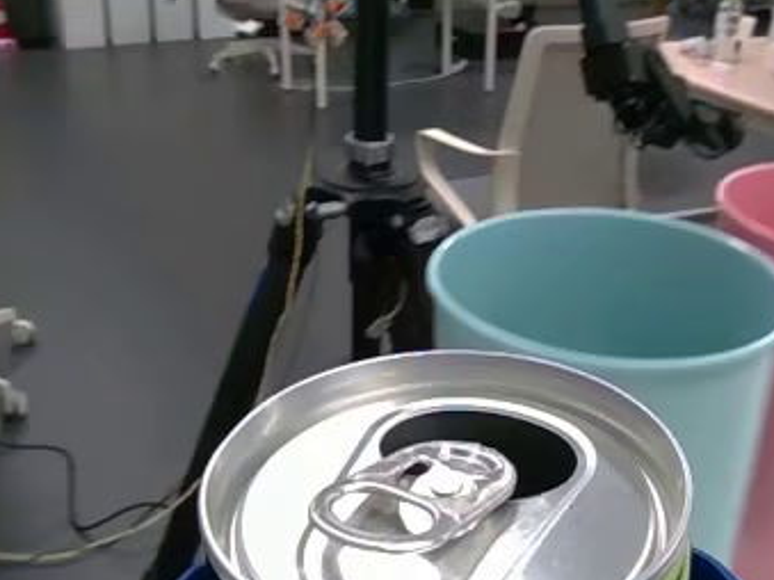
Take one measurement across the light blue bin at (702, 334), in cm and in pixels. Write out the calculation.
Physical size: about 16.5 cm
Edges: (495, 219), (761, 424)
Size in the image = sqrt((761 - 495)^2 + (424 - 219)^2) = 336 px
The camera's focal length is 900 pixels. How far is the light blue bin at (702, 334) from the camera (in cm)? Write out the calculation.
Distance from the camera = focal length * physical size / size in the image = 900 * 16.5 / 336 = 44.2 cm
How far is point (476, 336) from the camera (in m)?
0.356
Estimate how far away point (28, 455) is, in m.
2.009
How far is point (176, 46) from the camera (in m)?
6.316
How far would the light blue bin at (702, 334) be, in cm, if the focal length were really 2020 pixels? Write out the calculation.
Distance from the camera = focal length * physical size / size in the image = 2020 * 16.5 / 336 = 99.2 cm
